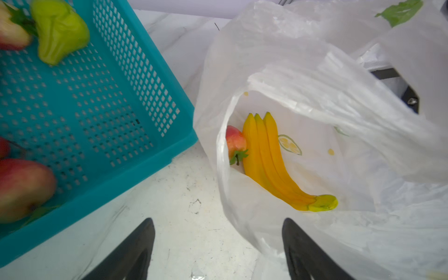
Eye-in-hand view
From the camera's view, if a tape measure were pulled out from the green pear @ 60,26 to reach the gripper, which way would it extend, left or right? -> right
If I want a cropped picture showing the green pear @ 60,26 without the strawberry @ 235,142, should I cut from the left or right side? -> right
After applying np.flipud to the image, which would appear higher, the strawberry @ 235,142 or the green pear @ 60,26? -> the strawberry
